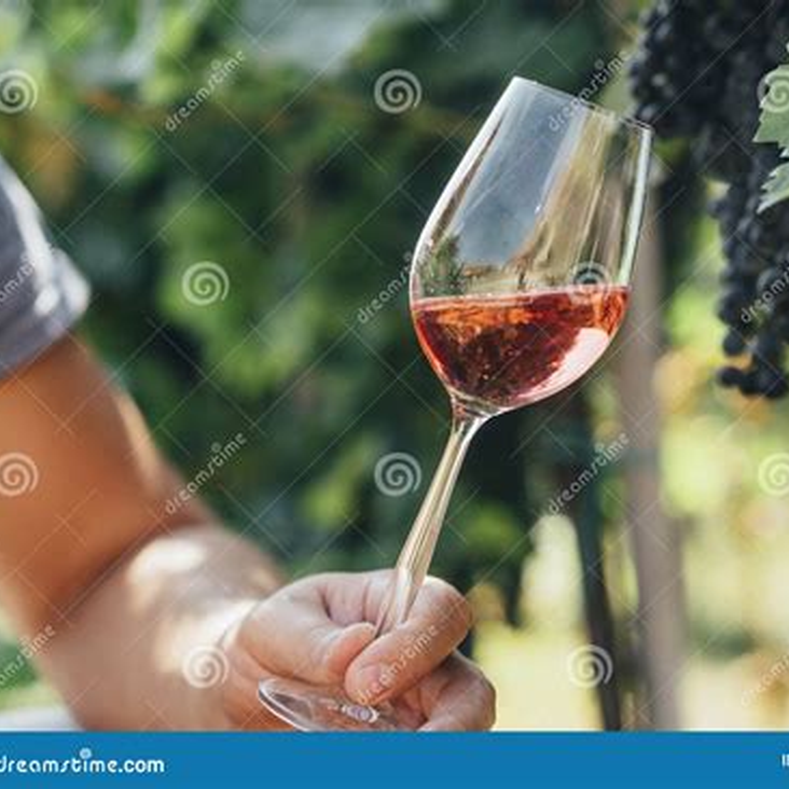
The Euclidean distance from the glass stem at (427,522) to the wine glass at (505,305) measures 7cm.
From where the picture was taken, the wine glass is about 76cm away.
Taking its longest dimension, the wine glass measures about 21cm.
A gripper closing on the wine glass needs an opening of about 6cm.
